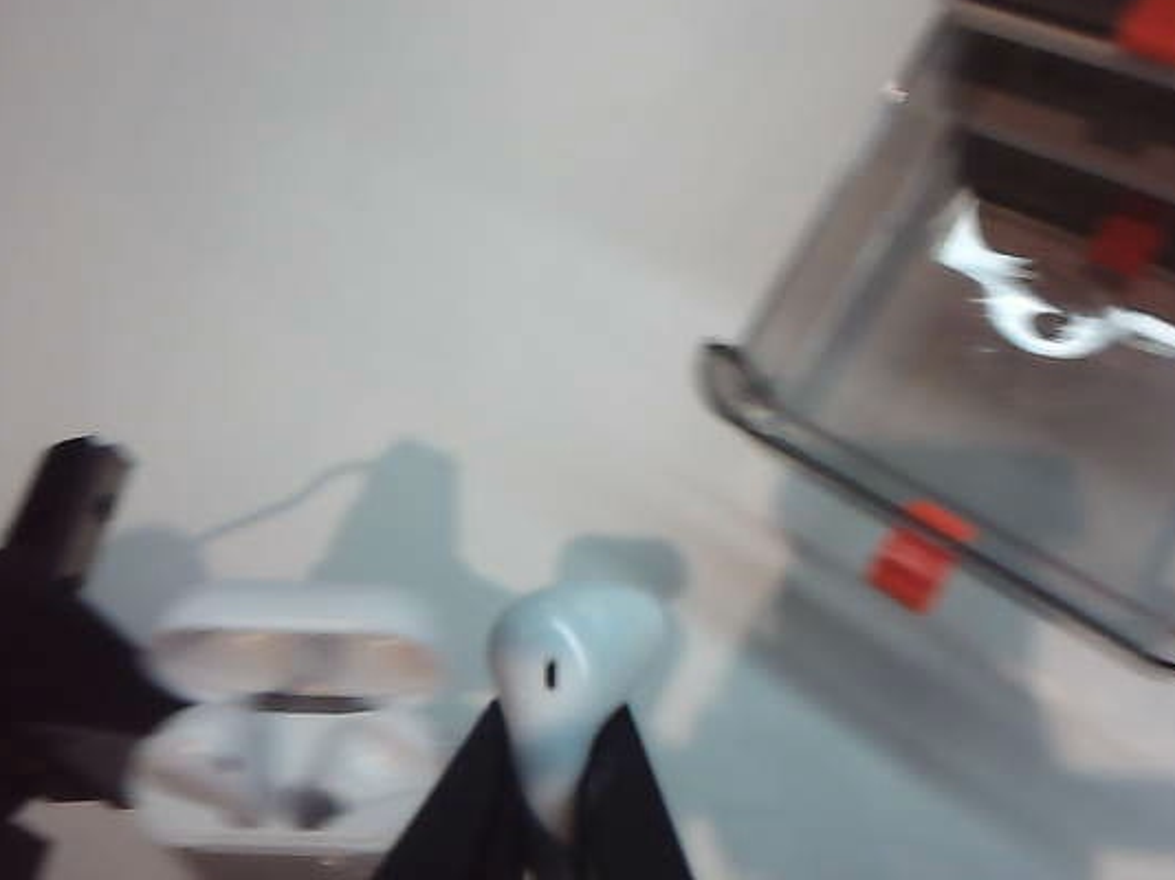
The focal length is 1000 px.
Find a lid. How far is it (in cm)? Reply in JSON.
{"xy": [236, 639], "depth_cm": 14.9}
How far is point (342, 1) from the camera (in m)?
0.49
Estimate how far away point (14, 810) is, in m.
0.19
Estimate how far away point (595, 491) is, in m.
0.35
